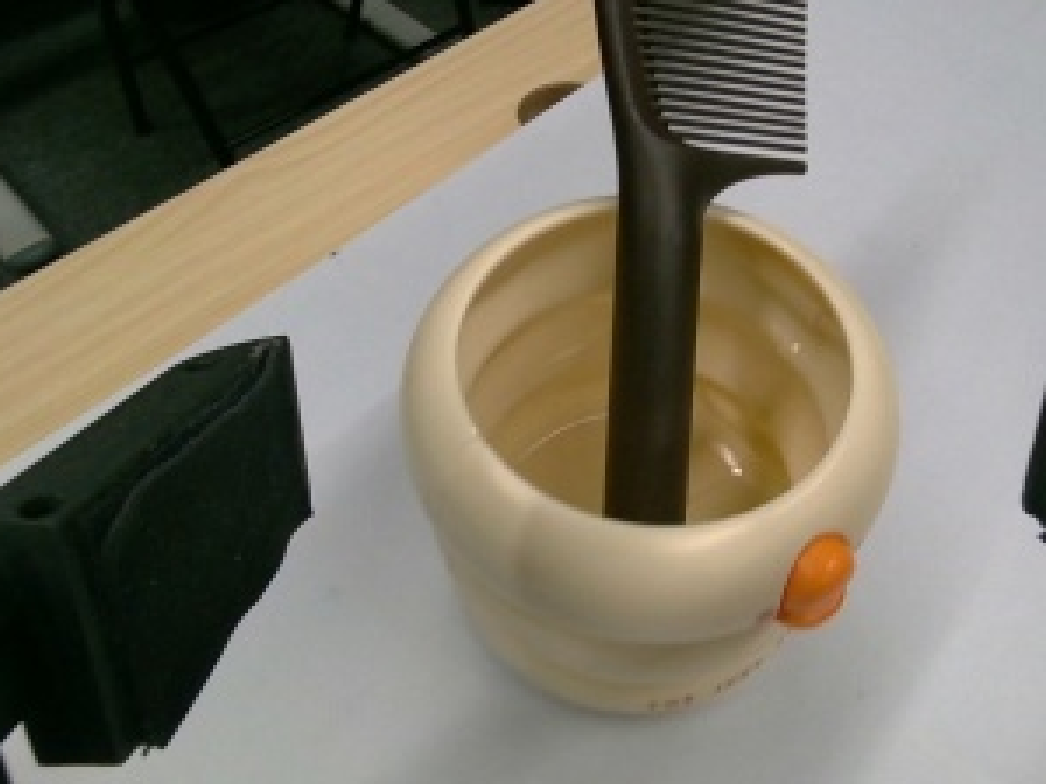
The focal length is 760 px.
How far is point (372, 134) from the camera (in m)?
0.368
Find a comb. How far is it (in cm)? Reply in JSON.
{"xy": [666, 278], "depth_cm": 15.1}
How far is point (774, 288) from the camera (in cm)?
17.9
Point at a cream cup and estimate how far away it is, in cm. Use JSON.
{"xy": [652, 621], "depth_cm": 13.3}
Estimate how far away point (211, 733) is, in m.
0.198
